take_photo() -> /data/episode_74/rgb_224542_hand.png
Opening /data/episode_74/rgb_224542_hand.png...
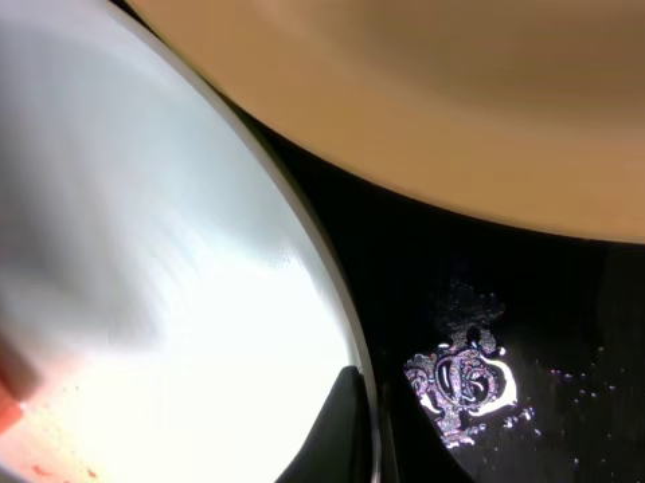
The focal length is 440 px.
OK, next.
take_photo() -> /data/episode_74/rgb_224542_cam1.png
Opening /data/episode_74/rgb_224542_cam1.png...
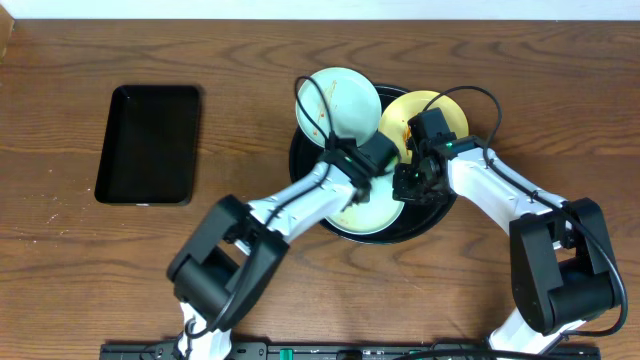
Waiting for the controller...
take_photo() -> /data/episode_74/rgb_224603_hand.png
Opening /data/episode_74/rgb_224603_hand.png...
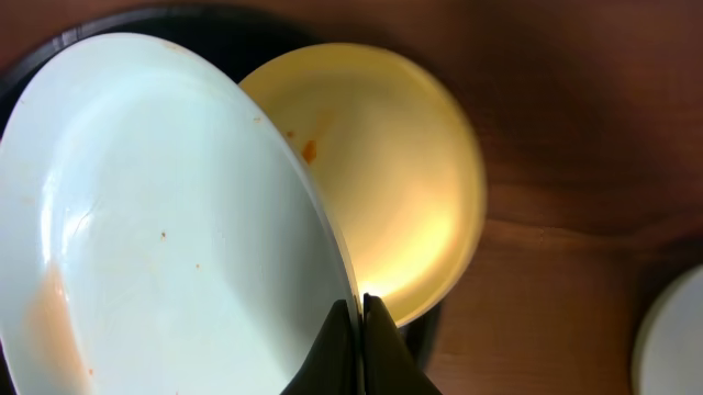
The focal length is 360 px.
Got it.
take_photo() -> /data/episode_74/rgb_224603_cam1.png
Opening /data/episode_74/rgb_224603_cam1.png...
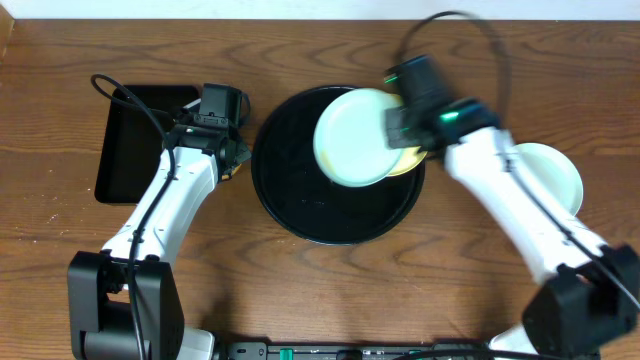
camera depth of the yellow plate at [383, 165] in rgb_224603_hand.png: 250 millimetres
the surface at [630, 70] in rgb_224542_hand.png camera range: 64 millimetres
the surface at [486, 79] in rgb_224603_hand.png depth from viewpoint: 267 millimetres
